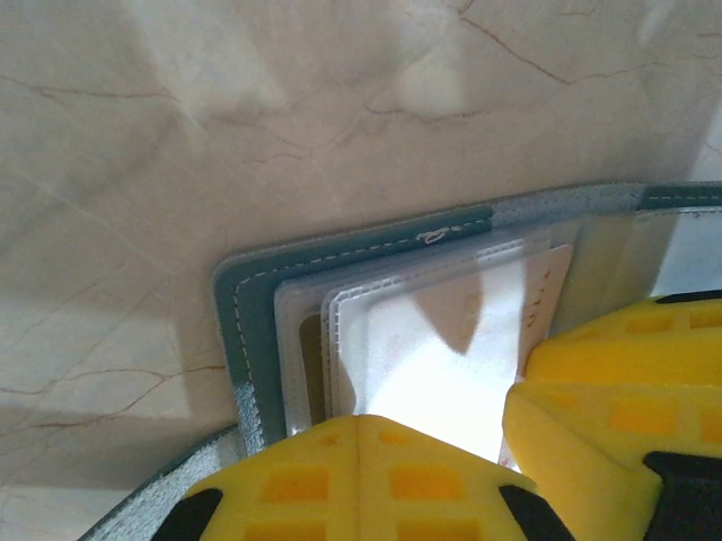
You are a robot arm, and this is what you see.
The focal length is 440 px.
Question: What distance separates the point at (x=450, y=460) from the point at (x=555, y=397)?
1: 16 mm
2: 31 mm
Answer: 2

Question: Find the distance between the point at (x=450, y=460) and the camera.
1: 154 mm
2: 70 mm
Answer: 2

Question: The point at (x=388, y=38) closer than 31 mm to the lens?
1: No
2: Yes
Answer: 1

Question: Find the distance between the point at (x=533, y=321) and the camera.
1: 63 mm
2: 106 mm
Answer: 2

Question: How far into the scene is the point at (x=202, y=356), counting from the camera?
1: 83 mm
2: 163 mm
Answer: 1

Question: Estimate the distance from the camera to the point at (x=555, y=397).
1: 88 mm
2: 171 mm
Answer: 1

Question: What's the distance from my viewpoint to the point at (x=314, y=253)?
1: 23 mm
2: 12 mm
3: 42 mm
4: 78 mm
Answer: 4

